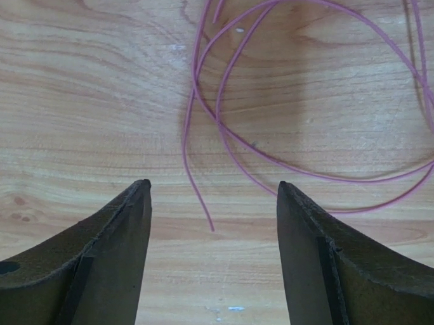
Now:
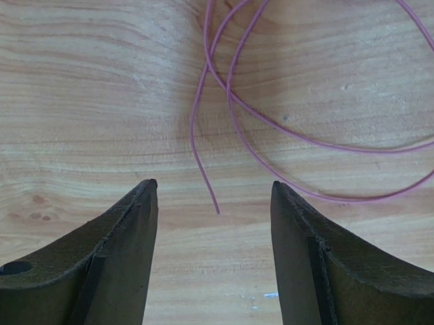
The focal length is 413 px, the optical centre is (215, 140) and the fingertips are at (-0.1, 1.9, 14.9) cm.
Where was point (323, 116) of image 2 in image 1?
[290, 146]
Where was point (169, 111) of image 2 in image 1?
[146, 129]
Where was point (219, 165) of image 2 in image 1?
[191, 183]
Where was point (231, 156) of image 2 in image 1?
[203, 175]
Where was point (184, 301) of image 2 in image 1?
[152, 308]
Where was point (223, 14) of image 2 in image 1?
[202, 46]
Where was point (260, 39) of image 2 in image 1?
[234, 71]
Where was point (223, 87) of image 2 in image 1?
[201, 111]
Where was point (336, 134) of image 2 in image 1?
[302, 163]
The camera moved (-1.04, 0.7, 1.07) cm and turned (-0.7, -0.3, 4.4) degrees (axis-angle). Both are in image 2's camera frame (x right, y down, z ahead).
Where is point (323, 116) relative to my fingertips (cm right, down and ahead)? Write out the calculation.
In image 1: (290, 146)
Lens distortion: small
Without the rotation = (290, 146) rotated by (0.7, 0.3, -4.4) degrees = (292, 135)
Shift in x = 292 - 323 = -31 px
Pixels from centre = 292 - 215 = 77 px
Depth = (focal length · move right - pixels from centre · move ahead) / shift = (413 · (-1.04) - 77 · 1.07) / (-31) = (-429.52 - 82.39) / (-31) = -511.91 / (-31) = 16.5 cm
Right of the camera = (x - centre x) · depth / focal length = (323 - 215) · 16.5 / 413 = 4.3 cm
Down from the camera = (y - centre y) · depth / focal length = (116 - 140) · 16.5 / 413 = -1.0 cm
Offset = (right, down, depth) - fingertips = (4.3, -1.0, 16.5) - (-0.1, 1.9, 14.9) = (4.4, -2.9, 1.6) cm
If I closed now, would that point be between the fingertips? no
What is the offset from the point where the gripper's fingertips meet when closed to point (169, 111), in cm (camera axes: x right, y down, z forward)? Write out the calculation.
In image 1: (146, 129)
Lens distortion: small
Without the rotation = (146, 129) rotated by (0.7, 0.3, -4.4) degrees = (147, 129)
Shift in x = 147 - 169 = -22 px
Pixels from centre = 147 - 215 = -68 px
Depth = (focal length · move right - pixels from centre · move ahead) / shift = (413 · (-1.04) - (-68) · 1.07) / (-22) = (-429.52 - (-72.76)) / (-22) = -356.76 / (-22) = 16.2 cm
Right of the camera = (x - centre x) · depth / focal length = (169 - 215) · 16.2 / 413 = -1.8 cm
Down from the camera = (y - centre y) · depth / focal length = (111 - 140) · 16.2 / 413 = -1.1 cm
Offset = (right, down, depth) - fingertips = (-1.8, -1.1, 16.2) - (-0.1, 1.9, 14.9) = (-1.7, -3.0, 1.3) cm
If I closed now, would that point be between the fingertips? no
